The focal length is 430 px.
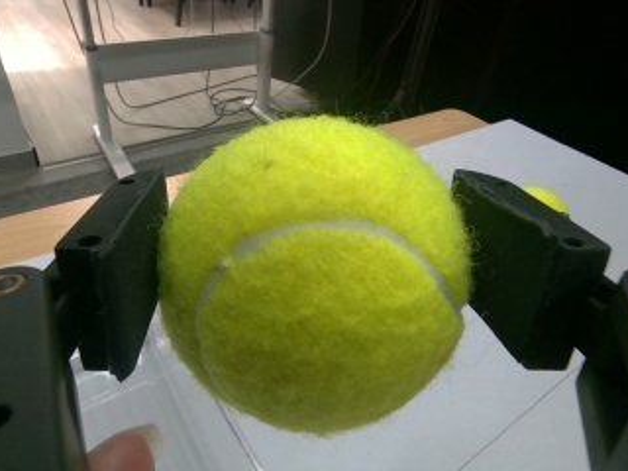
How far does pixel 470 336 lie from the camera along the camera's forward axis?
33.9cm

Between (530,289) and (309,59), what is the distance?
2.093 m

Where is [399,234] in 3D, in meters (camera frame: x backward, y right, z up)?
(-0.078, 0.015, 0.000)

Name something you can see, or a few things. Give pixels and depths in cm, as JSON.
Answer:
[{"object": "ball", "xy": [311, 273], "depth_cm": 7.4}]

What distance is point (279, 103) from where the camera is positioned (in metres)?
2.279

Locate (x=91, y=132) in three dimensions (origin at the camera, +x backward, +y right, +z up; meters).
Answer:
(-1.846, -1.008, 0.467)

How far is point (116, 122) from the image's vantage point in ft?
6.312

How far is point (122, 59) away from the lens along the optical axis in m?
1.575

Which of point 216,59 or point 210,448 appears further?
point 216,59

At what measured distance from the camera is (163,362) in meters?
0.277

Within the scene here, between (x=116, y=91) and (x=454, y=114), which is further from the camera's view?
(x=116, y=91)

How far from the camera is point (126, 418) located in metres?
0.242

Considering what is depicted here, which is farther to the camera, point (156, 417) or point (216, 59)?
point (216, 59)

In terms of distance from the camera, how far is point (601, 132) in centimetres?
124.6

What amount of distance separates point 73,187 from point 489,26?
1.562 meters

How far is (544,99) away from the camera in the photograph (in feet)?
4.512

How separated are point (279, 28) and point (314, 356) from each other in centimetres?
221.6

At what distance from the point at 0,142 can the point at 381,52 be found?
1513 millimetres
